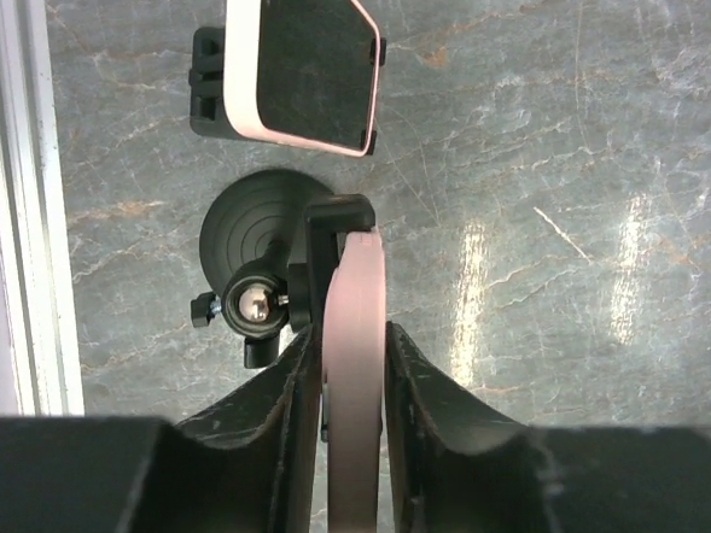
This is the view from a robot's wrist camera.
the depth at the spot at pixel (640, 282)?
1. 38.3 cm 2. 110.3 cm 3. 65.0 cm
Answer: 1.
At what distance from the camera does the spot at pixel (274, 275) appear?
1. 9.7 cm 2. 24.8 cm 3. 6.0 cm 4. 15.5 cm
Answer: 2.
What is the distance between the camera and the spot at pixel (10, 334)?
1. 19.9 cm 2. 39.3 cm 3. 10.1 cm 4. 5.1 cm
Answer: 2.
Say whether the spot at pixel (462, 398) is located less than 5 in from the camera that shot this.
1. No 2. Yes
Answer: 2.
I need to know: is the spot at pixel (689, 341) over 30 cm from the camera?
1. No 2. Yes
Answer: 2.
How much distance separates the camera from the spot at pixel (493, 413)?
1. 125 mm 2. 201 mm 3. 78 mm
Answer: 3.
